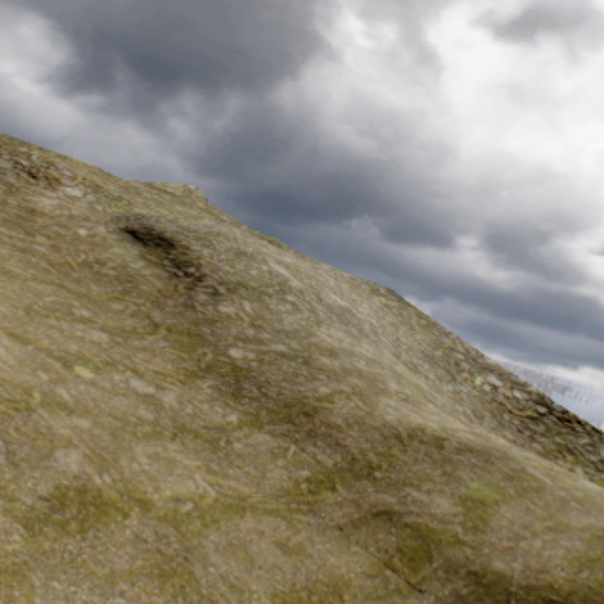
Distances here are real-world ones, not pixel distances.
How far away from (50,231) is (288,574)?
2131cm

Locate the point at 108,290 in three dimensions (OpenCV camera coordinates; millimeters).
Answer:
(-7675, -653, 24923)

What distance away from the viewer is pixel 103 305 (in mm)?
23352

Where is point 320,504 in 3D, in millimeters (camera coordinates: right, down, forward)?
(514, 4771, 16009)

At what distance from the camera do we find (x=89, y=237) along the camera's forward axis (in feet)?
96.8

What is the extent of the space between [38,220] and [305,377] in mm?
16115

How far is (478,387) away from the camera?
40340mm

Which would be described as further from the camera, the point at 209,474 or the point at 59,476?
the point at 209,474

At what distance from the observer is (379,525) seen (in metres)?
15.4

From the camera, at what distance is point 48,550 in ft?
33.9

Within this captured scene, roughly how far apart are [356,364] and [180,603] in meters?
15.3

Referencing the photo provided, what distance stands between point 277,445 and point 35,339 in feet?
23.6

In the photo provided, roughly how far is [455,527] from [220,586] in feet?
21.0

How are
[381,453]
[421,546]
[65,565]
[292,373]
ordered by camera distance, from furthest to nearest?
[292,373]
[381,453]
[421,546]
[65,565]

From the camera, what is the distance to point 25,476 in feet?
37.8

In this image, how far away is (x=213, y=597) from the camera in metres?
11.3

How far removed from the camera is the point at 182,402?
18.5 meters

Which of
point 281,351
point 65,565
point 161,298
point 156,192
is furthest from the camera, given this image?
point 156,192

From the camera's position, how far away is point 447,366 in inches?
1609

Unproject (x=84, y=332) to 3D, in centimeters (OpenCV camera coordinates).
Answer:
(-675, 77, 1972)

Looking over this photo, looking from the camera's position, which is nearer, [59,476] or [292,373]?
[59,476]

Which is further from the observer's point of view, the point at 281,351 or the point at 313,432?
the point at 281,351

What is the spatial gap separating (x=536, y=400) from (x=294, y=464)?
28.5 metres
